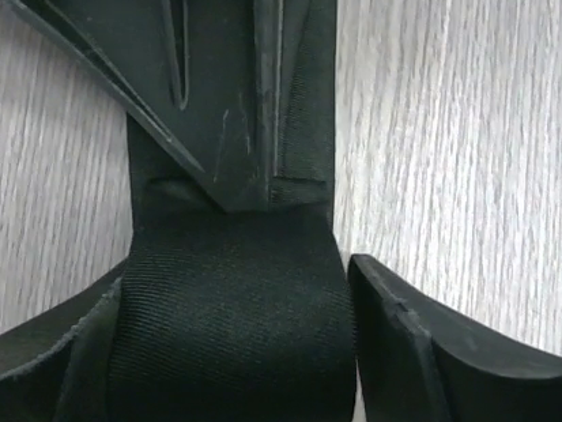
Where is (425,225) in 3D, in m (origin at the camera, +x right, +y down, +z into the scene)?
(0.044, 0.004, 0.164)

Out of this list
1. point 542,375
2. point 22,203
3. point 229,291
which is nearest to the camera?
point 542,375

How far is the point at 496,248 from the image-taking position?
0.164 m

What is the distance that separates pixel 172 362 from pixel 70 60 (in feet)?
0.346

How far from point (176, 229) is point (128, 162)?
4.4 cm

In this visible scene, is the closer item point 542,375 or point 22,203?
point 542,375

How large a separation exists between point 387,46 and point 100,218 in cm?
10.4

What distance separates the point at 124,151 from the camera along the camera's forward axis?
0.530 feet

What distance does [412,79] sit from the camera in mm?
168

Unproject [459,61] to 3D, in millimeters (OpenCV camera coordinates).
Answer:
(56, -47, 169)

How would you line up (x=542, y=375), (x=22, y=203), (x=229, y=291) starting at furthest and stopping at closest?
(x=22, y=203) > (x=229, y=291) > (x=542, y=375)

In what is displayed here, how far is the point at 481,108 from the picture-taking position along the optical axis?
0.552 feet

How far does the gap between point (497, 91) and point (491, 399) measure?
12.6 cm

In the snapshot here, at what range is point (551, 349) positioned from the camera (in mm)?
162

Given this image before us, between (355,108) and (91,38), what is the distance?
0.262ft

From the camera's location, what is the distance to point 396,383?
4.30 inches

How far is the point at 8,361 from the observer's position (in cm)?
7.6

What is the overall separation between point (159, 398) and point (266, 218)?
0.050 metres

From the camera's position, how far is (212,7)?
0.405 feet

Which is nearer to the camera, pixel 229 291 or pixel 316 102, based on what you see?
pixel 229 291

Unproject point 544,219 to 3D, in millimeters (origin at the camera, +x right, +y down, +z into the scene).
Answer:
(81, 3, 166)

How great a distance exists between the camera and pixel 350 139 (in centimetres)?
16.5
